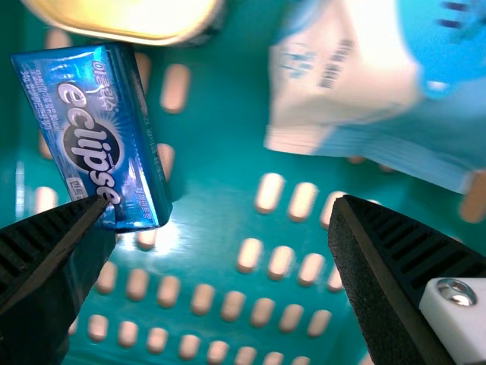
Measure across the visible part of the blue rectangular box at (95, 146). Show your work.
Real size ≈ 7.2 cm
Edge pixels: (70, 48), (116, 230)
Apparent size = √((116 - 70)² + (230 - 48)²) = 188 px
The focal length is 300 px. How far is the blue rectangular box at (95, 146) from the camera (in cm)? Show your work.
Distance from the camera = focal length · real size / apparent size = 300 · 7.2 / 188 = 11.5 cm
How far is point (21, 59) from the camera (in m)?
0.104
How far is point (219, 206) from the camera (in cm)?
15.4
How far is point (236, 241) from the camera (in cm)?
16.0
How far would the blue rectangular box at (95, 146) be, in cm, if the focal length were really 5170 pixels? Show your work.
Distance from the camera = focal length · real size / apparent size = 5170 · 7.2 / 188 = 198.0 cm
